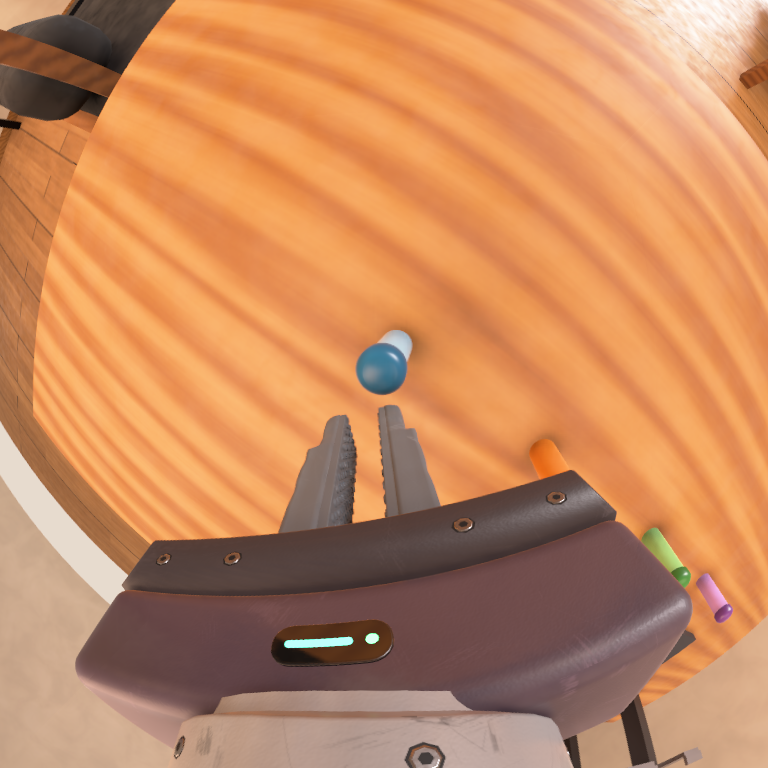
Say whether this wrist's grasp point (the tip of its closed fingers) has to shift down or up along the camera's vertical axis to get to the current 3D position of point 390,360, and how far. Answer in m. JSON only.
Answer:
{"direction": "up", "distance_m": 0.037}

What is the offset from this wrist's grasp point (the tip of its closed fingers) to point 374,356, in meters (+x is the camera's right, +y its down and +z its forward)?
(0.004, -0.039, -0.016)

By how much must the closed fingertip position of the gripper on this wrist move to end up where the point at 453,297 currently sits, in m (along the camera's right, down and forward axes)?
(0.056, -0.083, 0.041)

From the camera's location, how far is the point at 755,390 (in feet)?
0.642

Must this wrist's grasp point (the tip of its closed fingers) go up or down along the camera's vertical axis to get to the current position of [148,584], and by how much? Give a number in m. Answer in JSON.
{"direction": "down", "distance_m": 0.020}

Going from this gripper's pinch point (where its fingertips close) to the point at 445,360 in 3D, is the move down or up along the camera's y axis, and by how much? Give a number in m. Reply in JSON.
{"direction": "up", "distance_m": 0.042}

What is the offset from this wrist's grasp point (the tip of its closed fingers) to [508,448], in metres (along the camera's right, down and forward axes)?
(0.104, 0.024, 0.067)

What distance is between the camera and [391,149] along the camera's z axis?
200 mm

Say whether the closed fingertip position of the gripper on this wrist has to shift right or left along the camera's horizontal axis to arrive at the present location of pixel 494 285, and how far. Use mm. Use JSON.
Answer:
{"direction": "right", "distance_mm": 83}

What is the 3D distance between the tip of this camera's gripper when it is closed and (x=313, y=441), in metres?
0.104

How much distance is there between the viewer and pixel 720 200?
0.523 feet

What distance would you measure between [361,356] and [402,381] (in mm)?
24

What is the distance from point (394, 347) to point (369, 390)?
0.083 feet

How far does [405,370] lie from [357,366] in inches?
0.95

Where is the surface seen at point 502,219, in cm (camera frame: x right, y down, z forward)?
(7.9, -11.0, 20.4)

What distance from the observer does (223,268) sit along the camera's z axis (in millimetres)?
242

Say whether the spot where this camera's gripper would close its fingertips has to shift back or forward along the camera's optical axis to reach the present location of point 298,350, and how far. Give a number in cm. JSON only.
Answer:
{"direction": "forward", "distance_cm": 6.9}

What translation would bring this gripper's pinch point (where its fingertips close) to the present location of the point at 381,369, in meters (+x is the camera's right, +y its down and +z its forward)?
(0.008, -0.032, -0.015)

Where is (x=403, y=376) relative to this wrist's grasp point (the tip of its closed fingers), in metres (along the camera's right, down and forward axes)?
(0.019, -0.029, -0.012)

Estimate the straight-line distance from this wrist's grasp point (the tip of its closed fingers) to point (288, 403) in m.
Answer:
0.107
